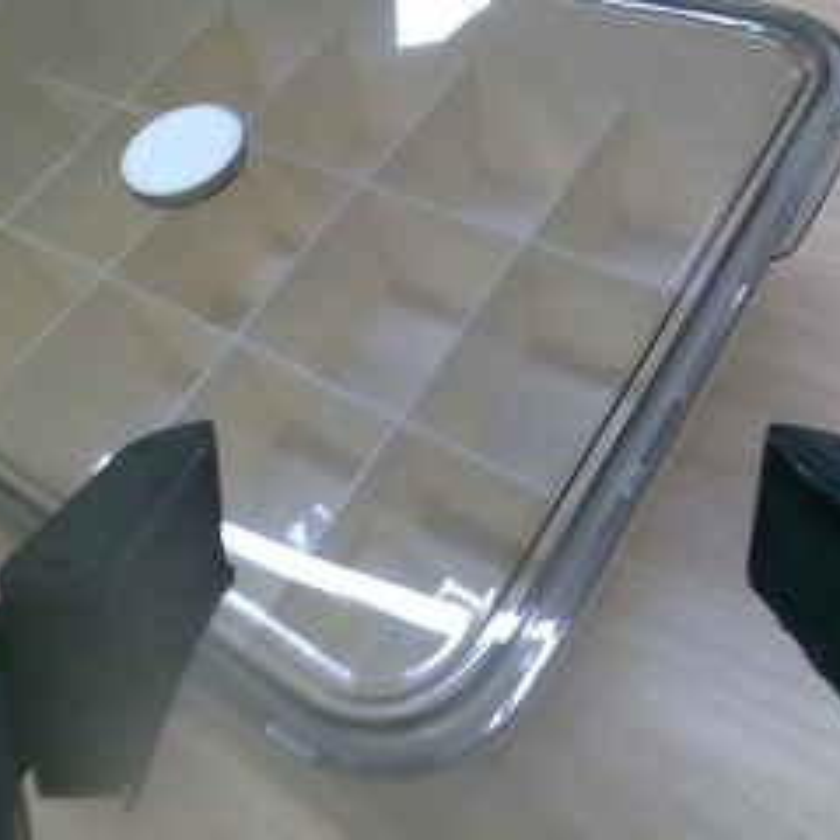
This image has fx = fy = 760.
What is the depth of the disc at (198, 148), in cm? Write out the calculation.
Actual span ~ 3.4 cm
Edges: (128, 184), (244, 126)
Apparent span = sqrt((244 - 128)**2 + (184 - 126)**2) = 130 px
Distance from the camera = focal length * actual span / apparent span = 760 * 3.4 / 130 = 19.9 cm
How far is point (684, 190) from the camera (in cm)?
24.2
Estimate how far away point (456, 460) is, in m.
0.183
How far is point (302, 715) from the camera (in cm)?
12.6
